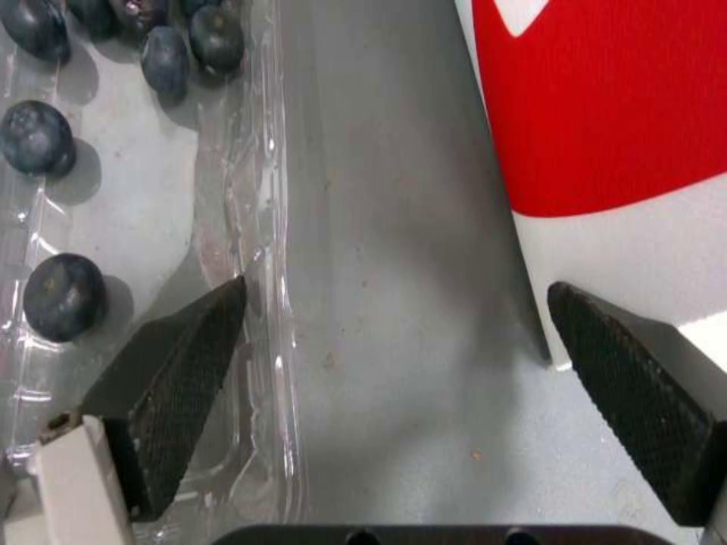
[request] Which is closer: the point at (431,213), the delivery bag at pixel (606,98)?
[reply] delivery bag at pixel (606,98)
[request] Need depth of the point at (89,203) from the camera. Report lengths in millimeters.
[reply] 130
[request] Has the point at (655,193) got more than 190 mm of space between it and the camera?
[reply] nope
